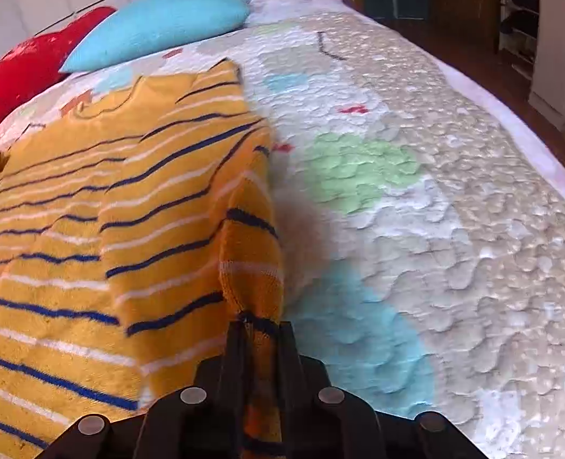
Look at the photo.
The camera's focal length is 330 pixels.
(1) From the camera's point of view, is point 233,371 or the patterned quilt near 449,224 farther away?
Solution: The patterned quilt near 449,224
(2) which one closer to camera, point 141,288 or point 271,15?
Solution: Point 141,288
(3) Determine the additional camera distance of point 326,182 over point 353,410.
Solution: 6 inches
